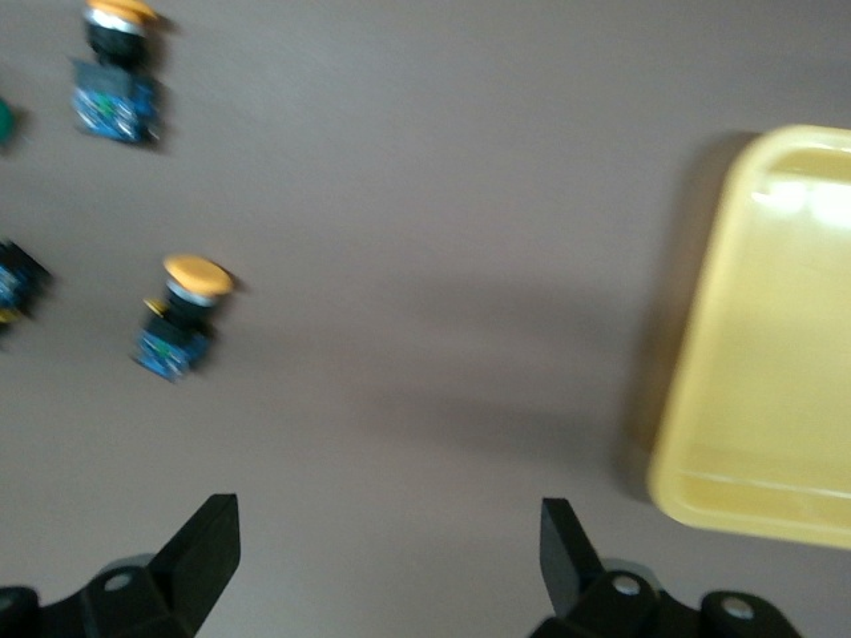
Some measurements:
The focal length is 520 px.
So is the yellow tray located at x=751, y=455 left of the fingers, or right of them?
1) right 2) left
1
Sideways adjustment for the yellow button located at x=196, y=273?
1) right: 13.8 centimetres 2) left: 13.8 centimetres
2
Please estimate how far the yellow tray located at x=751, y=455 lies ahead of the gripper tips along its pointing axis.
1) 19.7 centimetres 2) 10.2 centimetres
1
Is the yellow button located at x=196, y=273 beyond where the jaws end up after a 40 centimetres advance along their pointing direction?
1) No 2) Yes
1
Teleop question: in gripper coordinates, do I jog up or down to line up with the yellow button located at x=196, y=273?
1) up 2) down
1
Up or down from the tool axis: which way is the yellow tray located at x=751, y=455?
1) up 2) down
2
